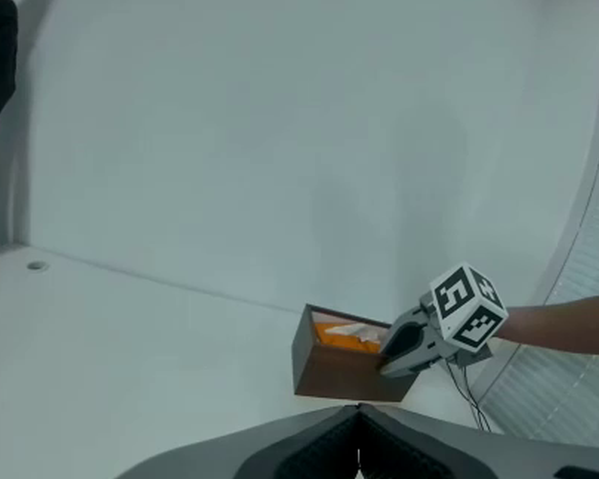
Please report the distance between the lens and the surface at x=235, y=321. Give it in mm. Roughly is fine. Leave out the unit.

475

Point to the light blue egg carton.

Not in view.

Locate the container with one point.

x=327, y=368

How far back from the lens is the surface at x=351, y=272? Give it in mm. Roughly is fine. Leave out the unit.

562

